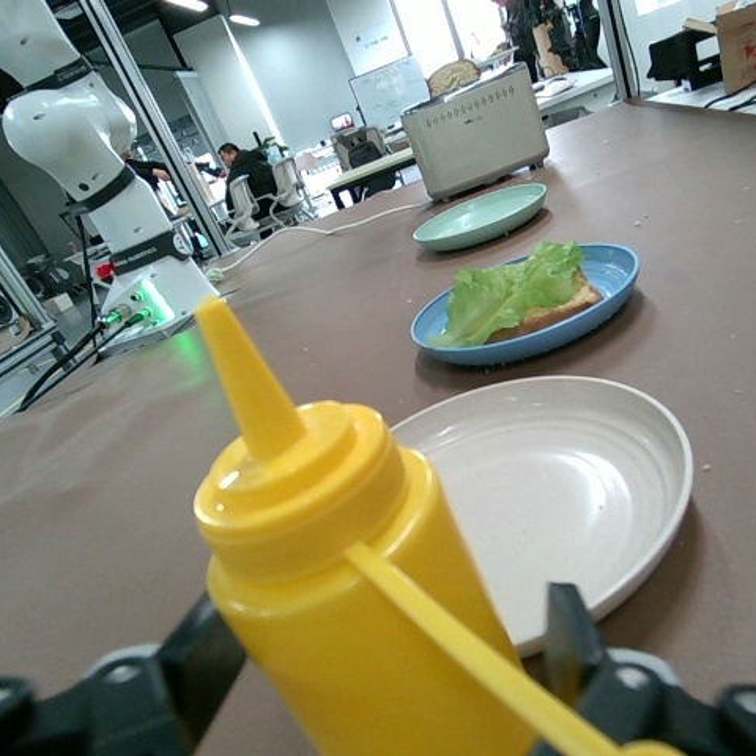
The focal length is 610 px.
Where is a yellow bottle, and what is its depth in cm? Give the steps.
Position in the image: (315, 481)
Edge pixels: (212, 595), (442, 493)
Span in the image = sqrt((442 - 212)^2 + (595 - 493)^2) = 252 px
Real span: about 4.5 cm
Distance from the camera = focal length * real span / span in the image = 610 * 4.5 / 252 = 10.9 cm
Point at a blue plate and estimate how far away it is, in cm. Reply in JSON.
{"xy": [610, 266], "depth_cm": 52.8}
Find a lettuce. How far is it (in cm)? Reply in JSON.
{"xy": [493, 298], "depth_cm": 48.9}
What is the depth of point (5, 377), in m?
1.64
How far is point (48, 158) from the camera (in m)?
0.90
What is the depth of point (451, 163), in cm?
115.1
